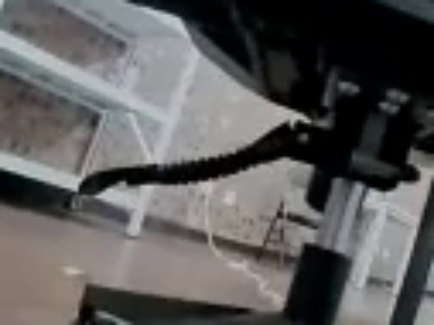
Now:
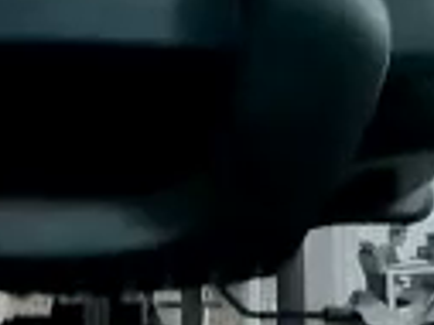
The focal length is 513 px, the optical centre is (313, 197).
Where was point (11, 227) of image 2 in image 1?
[425, 8]
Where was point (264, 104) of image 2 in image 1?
out of view
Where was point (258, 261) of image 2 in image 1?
out of view
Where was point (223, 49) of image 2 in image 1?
out of view
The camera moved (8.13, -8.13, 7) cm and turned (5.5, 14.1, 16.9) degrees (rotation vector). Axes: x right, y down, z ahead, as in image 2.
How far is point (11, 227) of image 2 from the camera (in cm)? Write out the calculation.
Match in image 1: (425, 8)
Lens distortion: too large to triangulate
Estimated depth ≈ 17.6 cm
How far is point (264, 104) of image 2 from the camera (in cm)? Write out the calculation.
Match in image 1: out of view, so can't triangulate
Estimated depth ≈ 17.0 cm
